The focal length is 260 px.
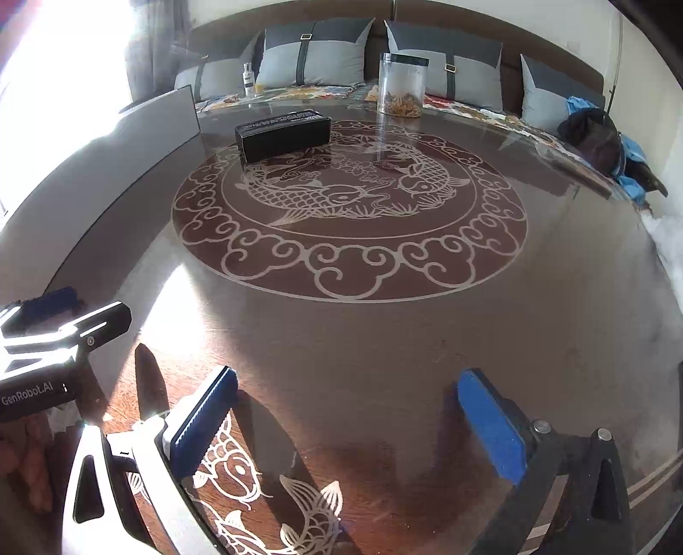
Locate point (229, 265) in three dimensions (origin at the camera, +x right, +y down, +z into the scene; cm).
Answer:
(-7.5, -1.8, 15.7)

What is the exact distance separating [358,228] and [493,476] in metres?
0.17

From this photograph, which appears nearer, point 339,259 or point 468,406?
point 468,406

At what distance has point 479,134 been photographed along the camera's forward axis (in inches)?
13.83

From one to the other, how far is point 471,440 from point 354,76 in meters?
1.32

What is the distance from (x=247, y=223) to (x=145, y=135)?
0.28 m

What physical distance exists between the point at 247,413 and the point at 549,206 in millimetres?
334

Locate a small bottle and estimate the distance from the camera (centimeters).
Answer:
(247, 79), 79.0 centimeters

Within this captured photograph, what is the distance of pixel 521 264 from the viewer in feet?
0.53

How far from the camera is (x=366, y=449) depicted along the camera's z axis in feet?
0.31

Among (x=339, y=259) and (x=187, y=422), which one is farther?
(x=339, y=259)

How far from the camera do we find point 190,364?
0.12m

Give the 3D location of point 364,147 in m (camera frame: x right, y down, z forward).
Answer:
(0.021, -0.167, 0.269)

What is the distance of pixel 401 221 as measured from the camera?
18.4 centimetres

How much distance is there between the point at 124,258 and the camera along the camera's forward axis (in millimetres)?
165

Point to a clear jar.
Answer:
(403,83)

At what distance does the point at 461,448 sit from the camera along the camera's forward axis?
9.3 centimetres

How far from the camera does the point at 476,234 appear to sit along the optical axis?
17.8 cm

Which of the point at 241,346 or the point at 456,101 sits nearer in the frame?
the point at 241,346

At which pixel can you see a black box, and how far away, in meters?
(284, 132), 0.238 meters
